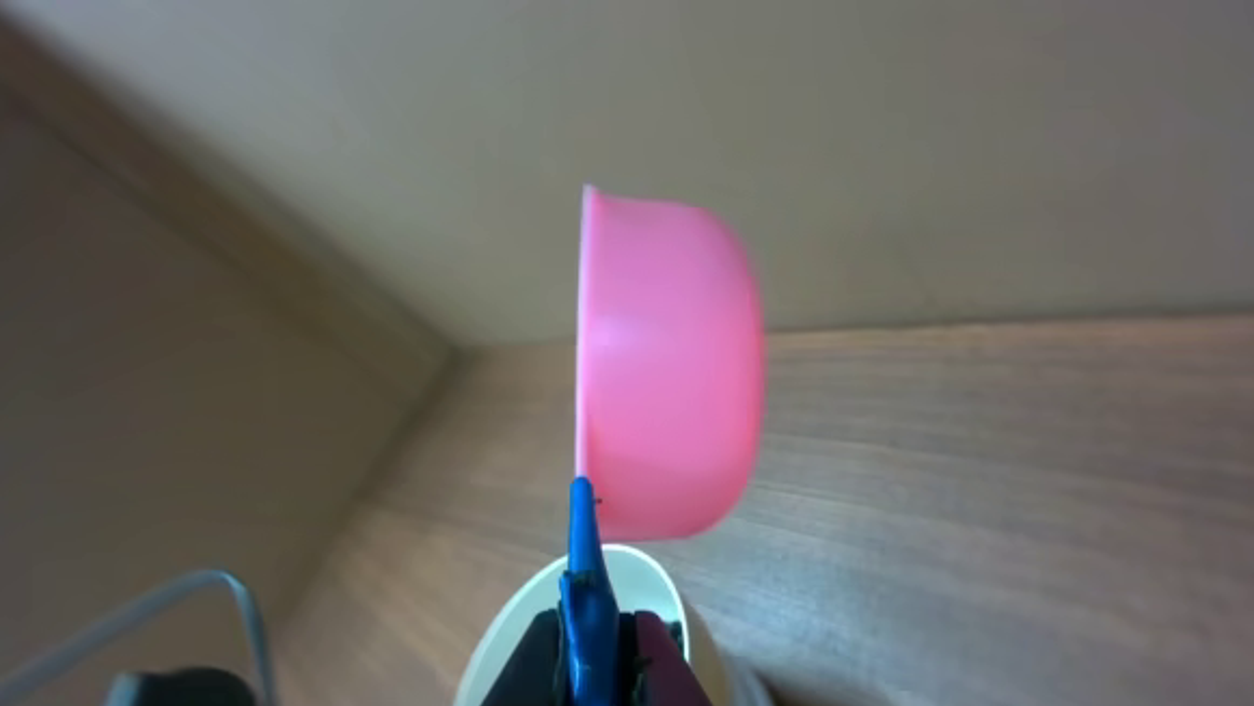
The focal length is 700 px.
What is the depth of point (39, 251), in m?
0.82
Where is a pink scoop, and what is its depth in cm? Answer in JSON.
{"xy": [668, 357], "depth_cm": 13.4}
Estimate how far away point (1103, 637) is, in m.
0.30
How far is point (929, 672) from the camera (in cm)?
33.9
